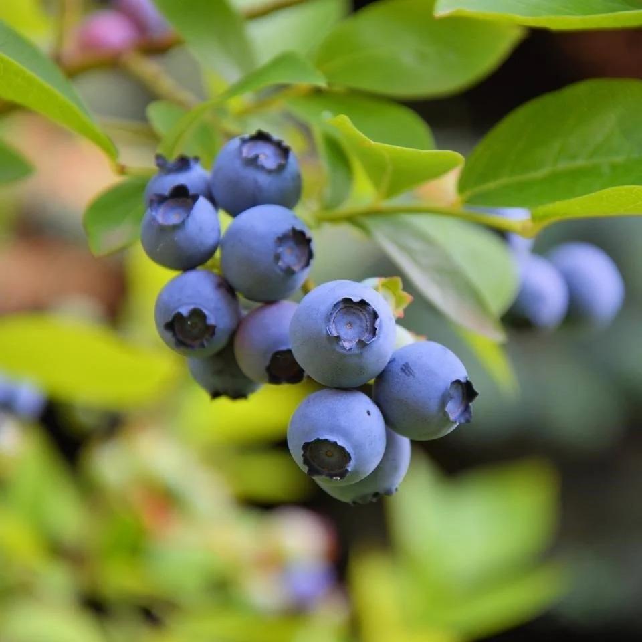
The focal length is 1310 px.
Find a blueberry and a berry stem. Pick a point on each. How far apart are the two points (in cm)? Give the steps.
Blueberry: pixel (343, 333), depth ≈ 16.7 cm
Berry stem: pixel (431, 208), depth ≈ 20.4 cm
Difference in the image plane ≈ 2.4 cm
Depth difference = 20.4 - 16.7 = 3.7 cm
Straight-line distance = sqrt(difference in the image plane^2 + depth difference^2) = sqrt(2.4^2 + 3.7^2) = 4.4 cm
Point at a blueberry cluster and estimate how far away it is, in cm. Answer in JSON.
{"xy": [285, 329], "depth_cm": 18.2}
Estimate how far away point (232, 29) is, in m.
0.224
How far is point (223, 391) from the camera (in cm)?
19.5
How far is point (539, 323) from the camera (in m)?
0.257
